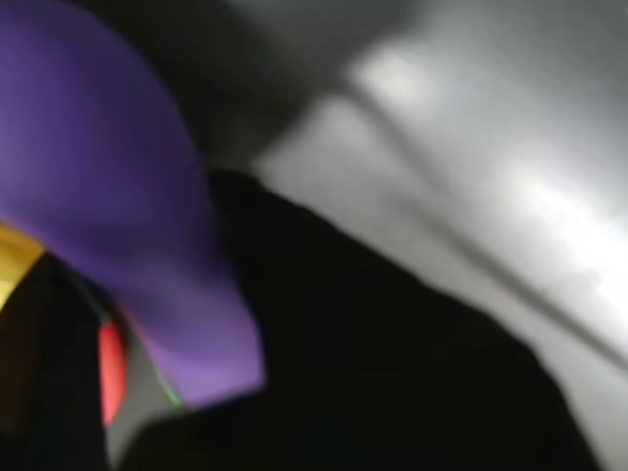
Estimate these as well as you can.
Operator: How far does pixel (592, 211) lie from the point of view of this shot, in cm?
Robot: 13.6 centimetres.
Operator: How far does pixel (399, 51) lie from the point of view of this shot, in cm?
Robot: 11.2 centimetres.
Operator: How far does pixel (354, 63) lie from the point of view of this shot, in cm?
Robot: 11.4 centimetres.
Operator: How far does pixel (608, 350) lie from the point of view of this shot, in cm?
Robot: 17.0 centimetres.
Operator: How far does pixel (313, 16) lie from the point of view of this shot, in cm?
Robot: 10.7 centimetres.
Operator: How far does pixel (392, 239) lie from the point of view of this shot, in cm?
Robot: 14.1 centimetres.
